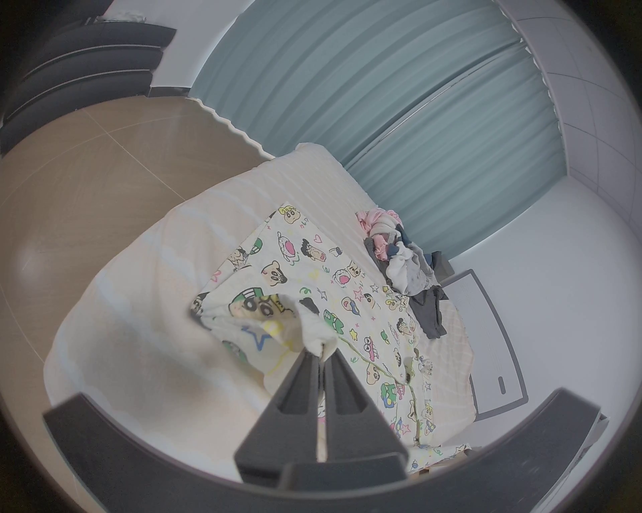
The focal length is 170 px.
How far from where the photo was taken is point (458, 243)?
174.0cm

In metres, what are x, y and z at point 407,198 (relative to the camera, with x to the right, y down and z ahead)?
(0.833, -0.554, 1.503)

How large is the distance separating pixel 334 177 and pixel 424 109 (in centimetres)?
106.4

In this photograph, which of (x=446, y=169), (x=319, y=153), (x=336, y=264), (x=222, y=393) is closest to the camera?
(x=222, y=393)

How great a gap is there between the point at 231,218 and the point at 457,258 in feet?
7.905

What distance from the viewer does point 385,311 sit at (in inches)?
17.01

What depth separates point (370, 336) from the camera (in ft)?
1.028

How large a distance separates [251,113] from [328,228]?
150.1 cm

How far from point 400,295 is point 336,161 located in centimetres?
99.3

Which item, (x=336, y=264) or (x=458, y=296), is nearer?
(x=336, y=264)

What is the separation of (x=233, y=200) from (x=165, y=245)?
145 millimetres

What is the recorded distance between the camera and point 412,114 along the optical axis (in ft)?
3.310

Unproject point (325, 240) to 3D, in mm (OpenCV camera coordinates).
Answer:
(13, -36, 398)

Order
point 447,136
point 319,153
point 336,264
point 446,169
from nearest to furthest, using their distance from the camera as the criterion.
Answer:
point 336,264, point 319,153, point 447,136, point 446,169

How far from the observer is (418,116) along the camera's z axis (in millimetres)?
1014

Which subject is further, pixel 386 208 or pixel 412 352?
pixel 386 208

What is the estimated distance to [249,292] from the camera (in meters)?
0.180

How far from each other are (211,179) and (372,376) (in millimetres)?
1082

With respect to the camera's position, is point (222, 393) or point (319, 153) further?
point (319, 153)

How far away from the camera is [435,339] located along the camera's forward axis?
67.6cm

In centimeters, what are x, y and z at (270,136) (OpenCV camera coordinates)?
(-44.2, -106.3, 130.9)

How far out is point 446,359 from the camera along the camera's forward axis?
0.683 metres

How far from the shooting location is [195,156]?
787 mm
